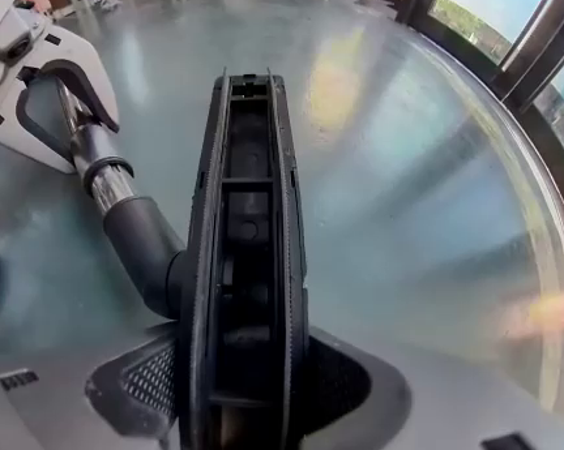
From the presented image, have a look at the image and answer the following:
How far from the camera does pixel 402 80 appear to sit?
36.0 cm

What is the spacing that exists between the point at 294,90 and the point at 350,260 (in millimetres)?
241

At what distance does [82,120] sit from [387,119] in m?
0.386

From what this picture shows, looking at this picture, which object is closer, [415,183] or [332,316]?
[332,316]

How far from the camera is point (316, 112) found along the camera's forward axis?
24.1cm

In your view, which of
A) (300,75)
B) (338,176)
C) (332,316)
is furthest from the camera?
(300,75)

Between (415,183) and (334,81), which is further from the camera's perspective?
(334,81)

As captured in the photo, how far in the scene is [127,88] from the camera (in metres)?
0.208

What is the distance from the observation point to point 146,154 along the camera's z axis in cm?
17.2

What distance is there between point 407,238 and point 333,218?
0.293ft

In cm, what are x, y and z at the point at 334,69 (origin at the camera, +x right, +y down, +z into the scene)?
(10.7, -28.2, 30.8)

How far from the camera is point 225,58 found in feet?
0.885

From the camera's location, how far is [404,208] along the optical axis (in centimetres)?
20.9

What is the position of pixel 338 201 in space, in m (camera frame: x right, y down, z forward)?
(0.056, -0.023, 0.194)

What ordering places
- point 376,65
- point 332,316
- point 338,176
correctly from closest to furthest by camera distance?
point 332,316, point 338,176, point 376,65

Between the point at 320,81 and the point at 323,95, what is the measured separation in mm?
45

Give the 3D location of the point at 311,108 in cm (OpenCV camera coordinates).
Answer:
(4.3, -15.4, 24.3)

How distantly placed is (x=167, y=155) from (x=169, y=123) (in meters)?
0.054

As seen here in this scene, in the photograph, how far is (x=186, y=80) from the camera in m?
0.229

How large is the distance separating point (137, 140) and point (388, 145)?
0.313m

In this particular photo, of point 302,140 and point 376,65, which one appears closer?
point 302,140

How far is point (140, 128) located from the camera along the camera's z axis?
0.184 meters

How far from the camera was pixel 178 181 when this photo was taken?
0.553ft
